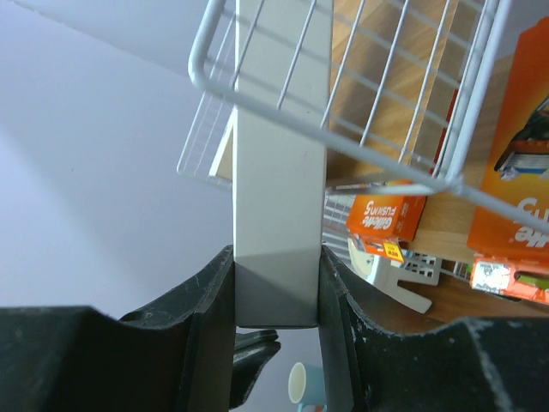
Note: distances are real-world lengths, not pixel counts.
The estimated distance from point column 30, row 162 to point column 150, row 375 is 80.0 cm.
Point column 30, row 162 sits 67.5 cm from the camera.
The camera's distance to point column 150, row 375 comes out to 5.4 cm.
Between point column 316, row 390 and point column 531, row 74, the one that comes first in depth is point column 531, row 74.
